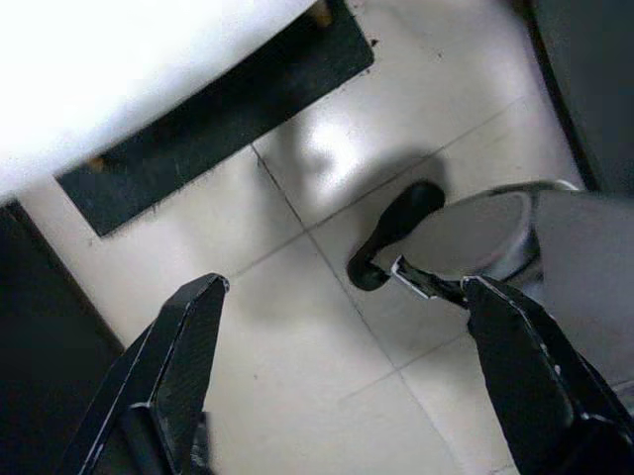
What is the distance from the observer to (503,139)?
23.88 inches

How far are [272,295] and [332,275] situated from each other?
0.101 meters

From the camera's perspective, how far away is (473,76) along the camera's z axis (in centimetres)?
58.7

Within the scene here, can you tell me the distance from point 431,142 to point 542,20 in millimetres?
208

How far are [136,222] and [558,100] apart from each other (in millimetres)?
658

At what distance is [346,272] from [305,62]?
321 mm

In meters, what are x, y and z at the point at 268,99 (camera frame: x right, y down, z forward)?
(-0.074, -0.198, 0.582)

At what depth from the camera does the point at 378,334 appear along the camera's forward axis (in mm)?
673

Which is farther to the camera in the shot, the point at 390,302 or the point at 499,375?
the point at 390,302

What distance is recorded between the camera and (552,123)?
604 mm

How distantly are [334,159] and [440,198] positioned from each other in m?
0.169

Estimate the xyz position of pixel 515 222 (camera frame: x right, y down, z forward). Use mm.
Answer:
(126, -9, 260)

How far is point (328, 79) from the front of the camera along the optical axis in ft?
1.903

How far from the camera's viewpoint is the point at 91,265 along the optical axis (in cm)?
63.2

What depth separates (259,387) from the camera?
0.683m

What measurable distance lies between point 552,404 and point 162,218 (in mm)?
621

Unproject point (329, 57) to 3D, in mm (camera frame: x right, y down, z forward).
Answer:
(13, -255, 573)

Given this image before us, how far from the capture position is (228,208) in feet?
2.043

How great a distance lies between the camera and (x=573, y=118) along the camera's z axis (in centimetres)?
58.0

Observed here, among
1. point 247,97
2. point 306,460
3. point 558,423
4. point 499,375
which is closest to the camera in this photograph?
point 558,423

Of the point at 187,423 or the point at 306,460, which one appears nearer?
the point at 187,423

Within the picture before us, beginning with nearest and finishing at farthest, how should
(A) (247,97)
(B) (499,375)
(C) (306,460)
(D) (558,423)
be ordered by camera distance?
1. (D) (558,423)
2. (B) (499,375)
3. (A) (247,97)
4. (C) (306,460)

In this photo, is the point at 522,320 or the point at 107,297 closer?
the point at 522,320
